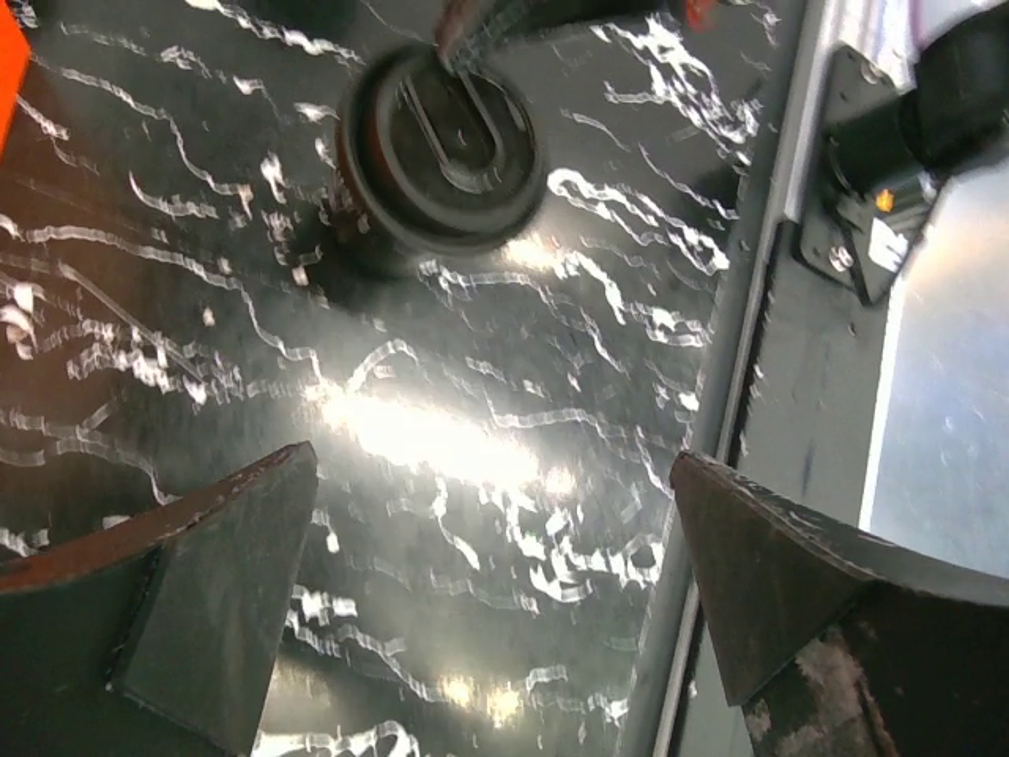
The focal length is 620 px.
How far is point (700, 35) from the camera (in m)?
0.45
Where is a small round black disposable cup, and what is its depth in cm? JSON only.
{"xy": [407, 201], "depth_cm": 22.5}
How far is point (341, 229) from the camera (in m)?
0.31
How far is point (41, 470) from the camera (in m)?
0.27
